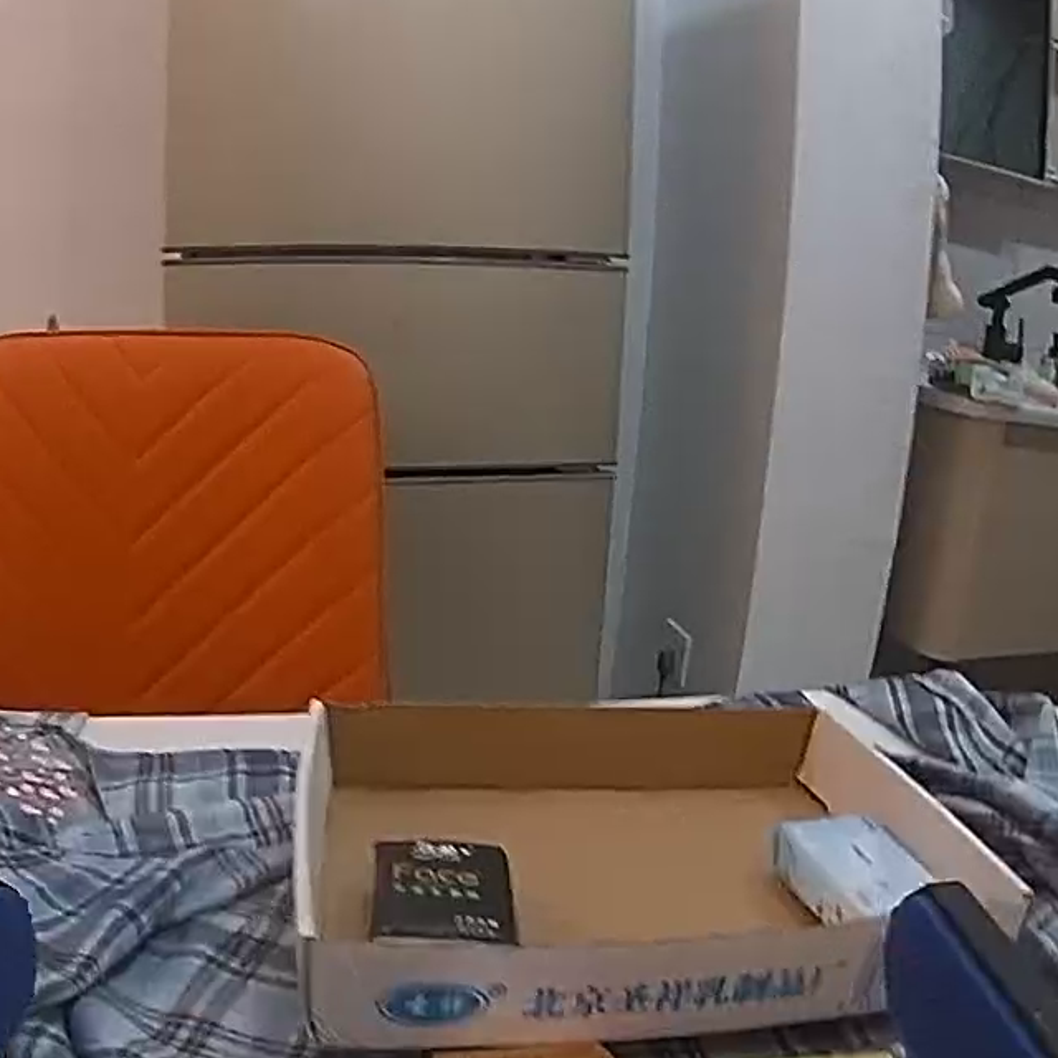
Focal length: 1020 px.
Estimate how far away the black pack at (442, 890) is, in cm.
34.5
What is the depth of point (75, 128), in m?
1.375
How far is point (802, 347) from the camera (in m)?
1.268
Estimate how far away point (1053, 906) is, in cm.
35.8
